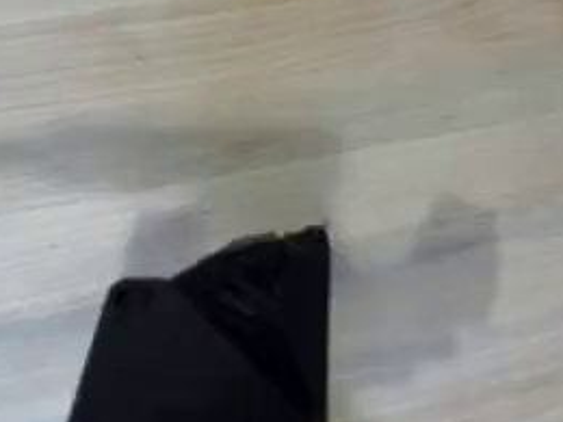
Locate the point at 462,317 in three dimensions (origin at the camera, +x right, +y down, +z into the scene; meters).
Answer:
(0.100, 0.058, 0.430)

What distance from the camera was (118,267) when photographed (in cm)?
40.2

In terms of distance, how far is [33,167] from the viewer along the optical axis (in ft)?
1.295

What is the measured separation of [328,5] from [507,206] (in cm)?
14.8

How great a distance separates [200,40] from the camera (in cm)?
40.4

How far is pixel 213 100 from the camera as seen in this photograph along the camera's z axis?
406 mm

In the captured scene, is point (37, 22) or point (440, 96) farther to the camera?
point (440, 96)

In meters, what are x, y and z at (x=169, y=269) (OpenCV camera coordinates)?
(-0.056, 0.030, 0.407)

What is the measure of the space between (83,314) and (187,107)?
11.6cm

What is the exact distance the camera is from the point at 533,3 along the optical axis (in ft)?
1.410

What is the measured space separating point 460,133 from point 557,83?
0.065 metres

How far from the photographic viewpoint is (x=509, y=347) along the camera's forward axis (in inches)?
17.09

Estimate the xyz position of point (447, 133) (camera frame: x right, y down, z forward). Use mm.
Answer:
(91, -43, 425)

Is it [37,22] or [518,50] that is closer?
[37,22]

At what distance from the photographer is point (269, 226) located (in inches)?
16.21

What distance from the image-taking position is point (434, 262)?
1.399 ft

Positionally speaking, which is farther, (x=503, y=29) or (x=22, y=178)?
(x=503, y=29)

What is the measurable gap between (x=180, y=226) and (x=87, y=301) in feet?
0.193

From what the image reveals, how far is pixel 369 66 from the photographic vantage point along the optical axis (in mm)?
417

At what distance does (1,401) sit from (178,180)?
137 millimetres

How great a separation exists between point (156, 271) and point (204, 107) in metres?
0.087
